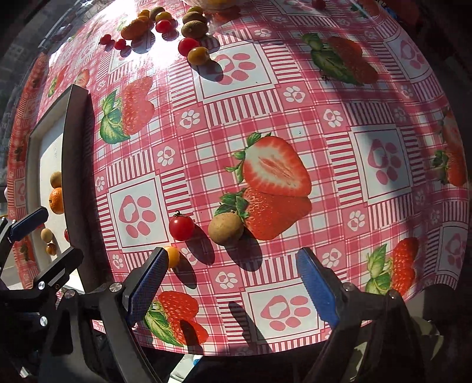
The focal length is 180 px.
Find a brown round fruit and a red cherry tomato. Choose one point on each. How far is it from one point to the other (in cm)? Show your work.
Brown round fruit: at (225, 231), depth ≈ 13.0 cm
Red cherry tomato: at (181, 227), depth ≈ 13.7 cm
Difference across the image ≈ 3.5 cm
Depth difference = 13.7 - 13.0 = 0.7 cm
Distance = √(difference across the image² + depth difference²) = √(3.5² + 0.7²) = 3.6 cm
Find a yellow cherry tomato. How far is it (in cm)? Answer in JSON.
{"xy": [173, 256], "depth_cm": 14.8}
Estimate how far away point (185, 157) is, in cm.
15.1
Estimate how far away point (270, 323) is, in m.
0.146
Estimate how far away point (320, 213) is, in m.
0.138
